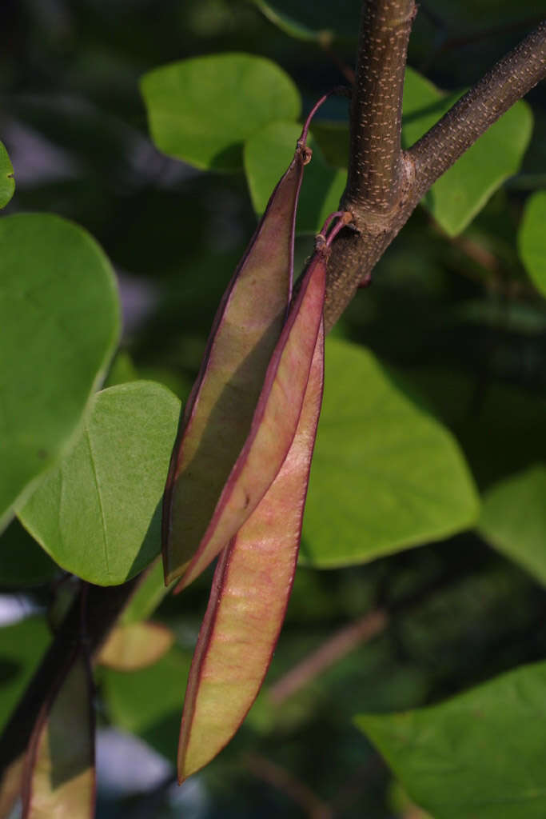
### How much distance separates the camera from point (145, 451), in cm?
23.6cm.

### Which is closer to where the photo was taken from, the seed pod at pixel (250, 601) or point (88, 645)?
The seed pod at pixel (250, 601).

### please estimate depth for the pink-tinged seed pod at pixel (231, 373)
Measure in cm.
22.7cm.

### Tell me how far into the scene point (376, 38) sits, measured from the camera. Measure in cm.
21.5cm.

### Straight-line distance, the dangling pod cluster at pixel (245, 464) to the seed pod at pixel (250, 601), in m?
0.033m.

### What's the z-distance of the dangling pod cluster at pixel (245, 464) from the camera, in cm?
21.5cm.

